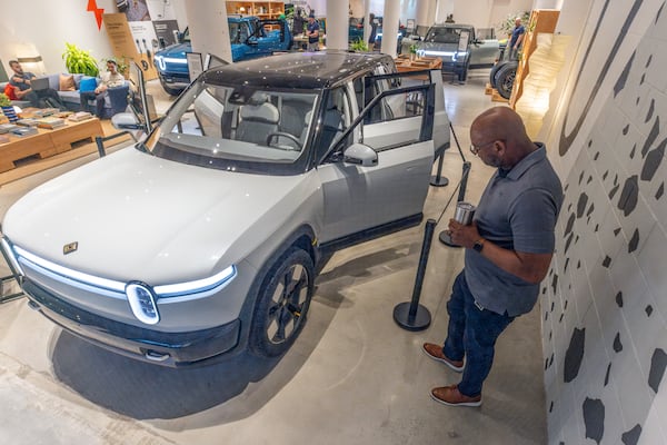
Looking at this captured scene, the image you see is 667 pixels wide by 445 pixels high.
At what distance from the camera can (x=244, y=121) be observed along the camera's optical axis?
270 cm

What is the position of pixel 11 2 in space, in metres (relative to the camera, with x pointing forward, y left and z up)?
(7.61, 6.57, 4.48)

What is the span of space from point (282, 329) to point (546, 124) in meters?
4.41

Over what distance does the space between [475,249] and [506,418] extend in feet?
3.57

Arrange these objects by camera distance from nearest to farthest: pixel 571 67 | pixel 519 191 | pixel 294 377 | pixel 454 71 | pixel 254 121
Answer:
pixel 519 191
pixel 294 377
pixel 254 121
pixel 571 67
pixel 454 71

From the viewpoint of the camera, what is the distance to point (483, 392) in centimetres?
214

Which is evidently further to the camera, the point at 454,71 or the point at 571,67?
the point at 454,71

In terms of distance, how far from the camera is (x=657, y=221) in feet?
4.71

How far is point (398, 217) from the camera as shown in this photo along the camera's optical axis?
2879mm

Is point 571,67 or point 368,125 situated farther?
point 571,67

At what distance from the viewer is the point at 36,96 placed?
6.77 m

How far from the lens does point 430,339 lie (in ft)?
8.15

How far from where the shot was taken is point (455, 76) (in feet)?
38.3

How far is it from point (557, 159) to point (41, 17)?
10.5 m

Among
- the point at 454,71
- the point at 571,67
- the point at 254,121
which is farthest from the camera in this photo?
the point at 454,71

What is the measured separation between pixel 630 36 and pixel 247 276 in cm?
283

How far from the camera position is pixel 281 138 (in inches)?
98.7

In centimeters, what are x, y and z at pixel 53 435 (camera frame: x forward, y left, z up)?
(188, 141, -107)

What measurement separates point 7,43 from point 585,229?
10.4 m

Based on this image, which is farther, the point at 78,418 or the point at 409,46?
the point at 409,46

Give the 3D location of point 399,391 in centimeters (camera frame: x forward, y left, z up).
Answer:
(214, -38, -96)

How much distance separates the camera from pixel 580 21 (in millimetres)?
4277

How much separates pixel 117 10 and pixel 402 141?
11.0 m
